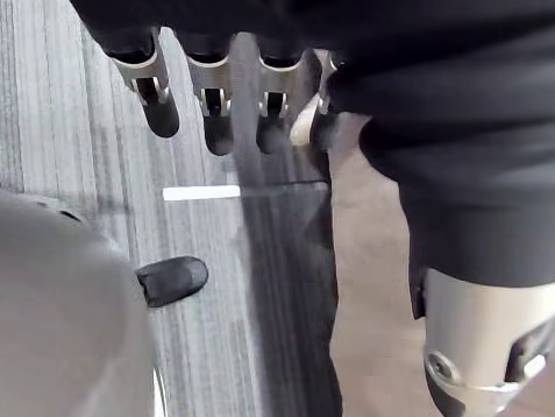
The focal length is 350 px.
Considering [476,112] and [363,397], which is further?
[363,397]

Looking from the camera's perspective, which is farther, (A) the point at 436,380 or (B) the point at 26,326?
(B) the point at 26,326

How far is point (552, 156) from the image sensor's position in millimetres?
48

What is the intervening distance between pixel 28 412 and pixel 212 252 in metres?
0.451

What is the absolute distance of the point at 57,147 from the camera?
21.86 inches

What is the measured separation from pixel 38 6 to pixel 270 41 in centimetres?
65.9

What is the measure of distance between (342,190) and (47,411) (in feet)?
1.563

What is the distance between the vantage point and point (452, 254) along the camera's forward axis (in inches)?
2.54

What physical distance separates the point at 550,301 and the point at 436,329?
0.023 metres

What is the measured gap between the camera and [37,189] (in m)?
0.538

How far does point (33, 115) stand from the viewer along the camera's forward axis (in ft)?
1.813

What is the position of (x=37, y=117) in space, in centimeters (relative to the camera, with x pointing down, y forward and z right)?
(-14.2, 55.4, -37.1)

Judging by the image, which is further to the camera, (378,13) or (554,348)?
(554,348)

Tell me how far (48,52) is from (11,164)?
19.0 cm

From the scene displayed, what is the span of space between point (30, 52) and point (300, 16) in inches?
26.65

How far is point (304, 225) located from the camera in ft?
2.108

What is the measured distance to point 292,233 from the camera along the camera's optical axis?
634 mm

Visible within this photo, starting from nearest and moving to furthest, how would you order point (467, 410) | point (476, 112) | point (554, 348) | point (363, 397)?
point (476, 112) < point (467, 410) < point (554, 348) < point (363, 397)

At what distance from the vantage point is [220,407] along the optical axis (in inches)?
22.11

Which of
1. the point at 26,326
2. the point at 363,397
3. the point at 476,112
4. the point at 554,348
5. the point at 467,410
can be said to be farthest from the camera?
the point at 363,397

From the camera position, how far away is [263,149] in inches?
7.47

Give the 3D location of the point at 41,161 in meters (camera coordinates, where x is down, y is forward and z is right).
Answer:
(-0.072, 0.546, -0.360)

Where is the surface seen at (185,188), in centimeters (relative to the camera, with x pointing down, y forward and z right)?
(-3.5, 59.7, -15.6)
